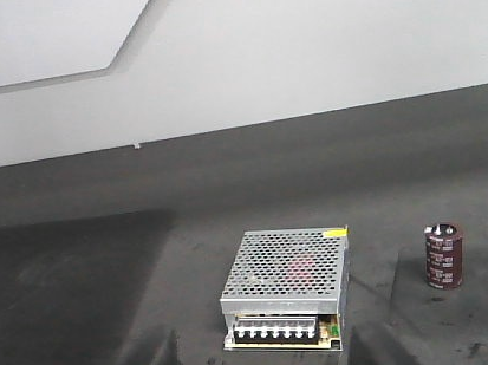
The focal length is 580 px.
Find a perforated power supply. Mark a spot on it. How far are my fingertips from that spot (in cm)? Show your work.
Where the fingertips would meet: pixel (266, 364), depth ≈ 12.0 cm
Perforated power supply: pixel (284, 295), depth ≈ 46.2 cm
Forward = object depth - fingertip depth = 46.2 - 12.0 = 34.2 cm
Right of the fingertips ≈ 1.5 cm
Down from the fingertips ≈ 3.1 cm
Straight-line distance = sqrt(forward^2 + right^2 + down^2) = sqrt(34.2^2 + 1.5^2 + 3.1^2) = 34.4 cm
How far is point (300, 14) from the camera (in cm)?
85.1
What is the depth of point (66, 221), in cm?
72.9
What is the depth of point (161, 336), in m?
0.114
